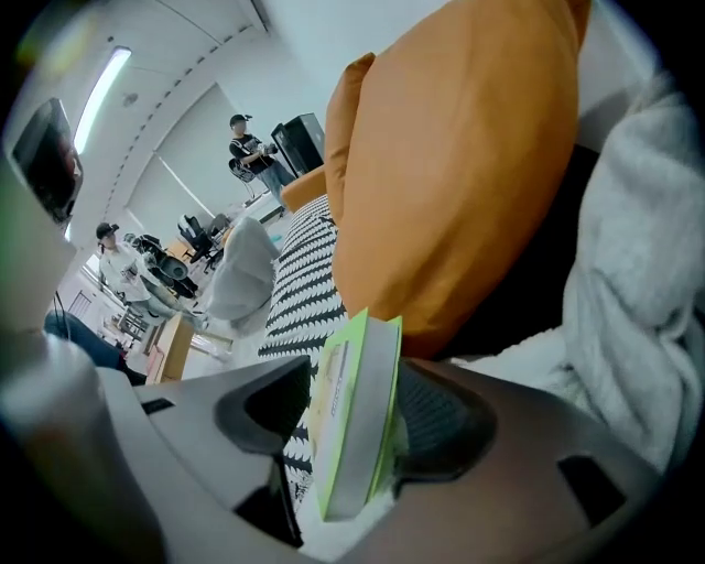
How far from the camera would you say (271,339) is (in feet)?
1.290

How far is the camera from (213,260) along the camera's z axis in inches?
101.32

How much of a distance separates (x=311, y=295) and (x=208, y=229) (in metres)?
3.267

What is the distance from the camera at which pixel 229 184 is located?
6.977 ft

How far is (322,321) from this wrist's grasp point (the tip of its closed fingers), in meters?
0.269

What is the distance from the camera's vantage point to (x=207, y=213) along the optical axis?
2361 millimetres

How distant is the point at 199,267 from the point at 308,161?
121.34 inches

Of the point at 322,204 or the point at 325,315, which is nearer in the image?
the point at 325,315

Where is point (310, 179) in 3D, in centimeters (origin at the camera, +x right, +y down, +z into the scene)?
(-26.2, -61.3, 89.8)

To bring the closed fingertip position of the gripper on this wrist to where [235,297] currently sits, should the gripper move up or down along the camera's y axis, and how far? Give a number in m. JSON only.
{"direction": "down", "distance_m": 0.057}

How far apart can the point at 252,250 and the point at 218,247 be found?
2.401m

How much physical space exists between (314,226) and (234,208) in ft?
8.971

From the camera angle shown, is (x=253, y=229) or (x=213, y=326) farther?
(x=213, y=326)

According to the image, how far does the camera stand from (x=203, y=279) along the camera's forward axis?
7.985 feet

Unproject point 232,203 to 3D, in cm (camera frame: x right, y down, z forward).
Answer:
(-208.6, -134.3, 236.9)

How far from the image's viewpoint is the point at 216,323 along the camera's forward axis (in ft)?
4.414

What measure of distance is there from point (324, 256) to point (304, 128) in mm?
1549

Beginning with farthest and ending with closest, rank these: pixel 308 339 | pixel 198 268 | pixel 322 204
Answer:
pixel 198 268 > pixel 322 204 > pixel 308 339

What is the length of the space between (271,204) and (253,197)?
0.423 meters

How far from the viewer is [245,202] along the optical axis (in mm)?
2416

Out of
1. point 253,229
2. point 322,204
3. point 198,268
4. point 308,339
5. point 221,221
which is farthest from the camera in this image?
point 198,268

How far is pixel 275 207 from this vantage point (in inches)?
94.14

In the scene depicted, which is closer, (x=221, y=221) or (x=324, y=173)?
(x=324, y=173)

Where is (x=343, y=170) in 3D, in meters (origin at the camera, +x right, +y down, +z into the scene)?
(-0.025, -0.267, 0.360)

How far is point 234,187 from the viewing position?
218.6 cm

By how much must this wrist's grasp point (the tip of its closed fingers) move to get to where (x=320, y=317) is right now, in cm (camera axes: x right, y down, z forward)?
(-7.1, 3.2, 26.9)
